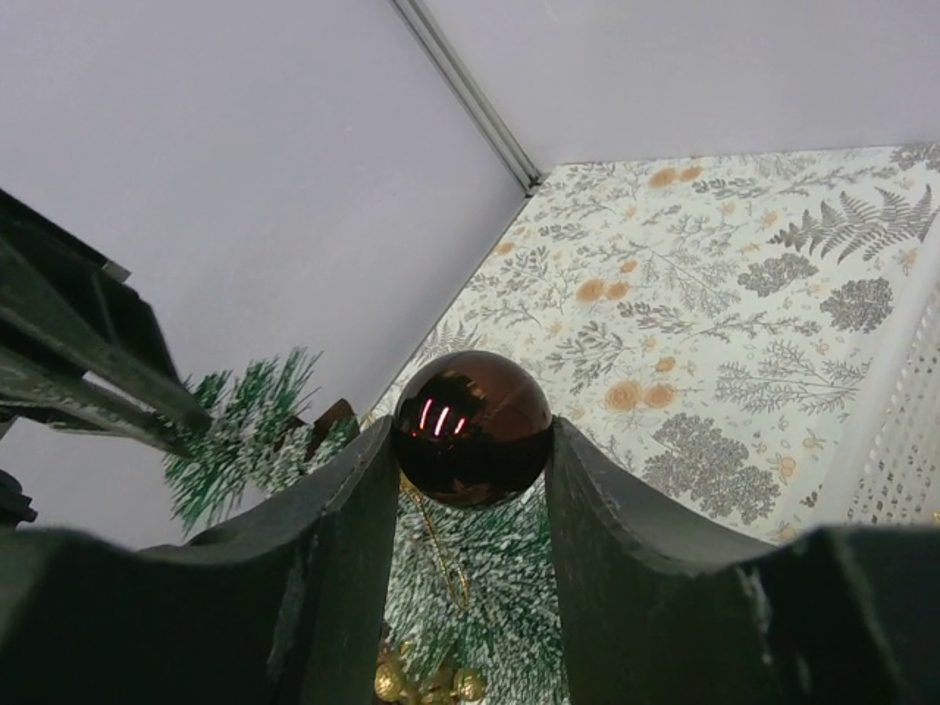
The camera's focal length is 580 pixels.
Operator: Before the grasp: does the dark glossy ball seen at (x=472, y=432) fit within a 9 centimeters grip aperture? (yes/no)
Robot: Yes.
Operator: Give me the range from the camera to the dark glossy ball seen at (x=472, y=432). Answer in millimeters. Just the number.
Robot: 118
